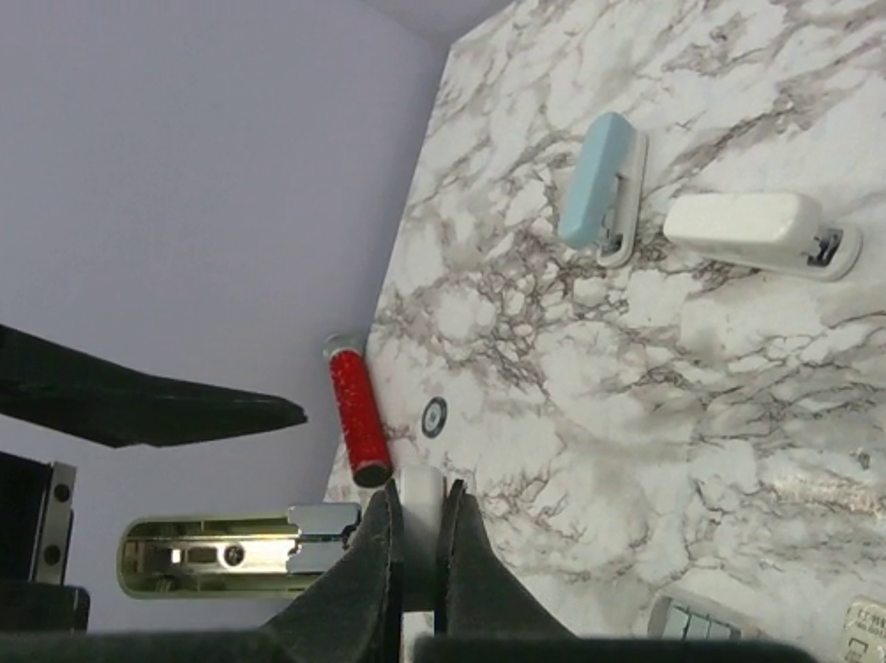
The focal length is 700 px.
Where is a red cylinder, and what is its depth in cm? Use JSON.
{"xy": [371, 464], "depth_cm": 68.5}
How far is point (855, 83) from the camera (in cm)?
36.8
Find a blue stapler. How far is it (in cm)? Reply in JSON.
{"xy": [602, 200], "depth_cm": 46.6}
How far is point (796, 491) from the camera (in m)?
0.340
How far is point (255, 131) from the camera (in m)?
0.781
